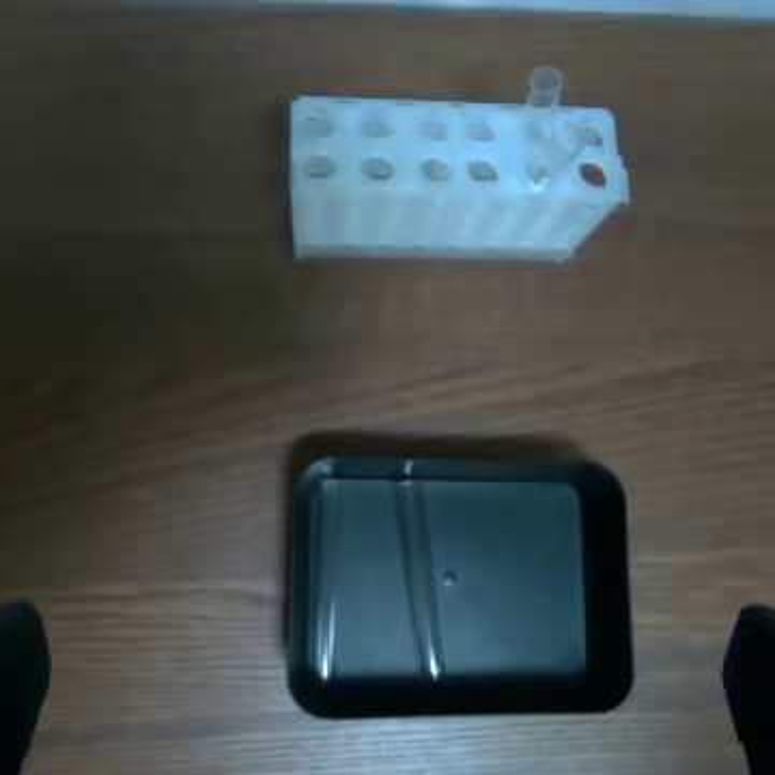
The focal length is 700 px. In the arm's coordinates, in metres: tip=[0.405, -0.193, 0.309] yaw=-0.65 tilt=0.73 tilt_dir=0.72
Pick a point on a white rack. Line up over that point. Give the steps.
White rack: at (440, 184)
Going straight down, the gripper lands at: (314, 582)
Error right in the picture ≈ 0.052 m
Error up in the picture ≈ 0.207 m
Picture right, in the arm's axes = (cos(yaw), sin(yaw)) = (cos(-0.65), sin(-0.65)) = (0.796, -0.605)
Picture up, in the arm's axes = (-sin(yaw), cos(yaw)) = (0.605, 0.796)
Move = error right × picture right + error up × picture up = 0.052 × (0.796, -0.605) + 0.207 × (0.605, 0.796) = (0.167, 0.133) m
Goal = tip + move = (0.405, -0.193) + (0.167, 0.133) = (0.572, -0.060) m
Distance to move = √(0.167² + 0.133²) = 0.213 m
Lined up to begin with (within 0.02 m)? 0.213 ≥ 0.02, so no
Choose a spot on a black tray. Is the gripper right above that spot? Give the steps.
Black tray: at (457, 582)
Going straight down, the gripper lands at: (314, 582)
Error right in the picture ≈ 0.084 m
Error up in the picture ≈ 0.002 m
Picture right, in the arm's axes = (cos(yaw), sin(yaw)) = (cos(-0.65), sin(-0.65)) = (0.796, -0.605)
Picture up, in the arm's axes = (-sin(yaw), cos(yaw)) = (0.605, 0.796)
Move = error right × picture right + error up × picture up = 0.084 × (0.796, -0.605) + 0.002 × (0.605, 0.796) = (0.068, -0.049) m
Goal = tip + move = (0.405, -0.193) + (0.068, -0.049) = (0.473, -0.242) m
Distance to move = √(0.068² + (-0.049)²) = 0.084 m
Lined up (within 0.02 m)? 0.084 ≥ 0.02, so no
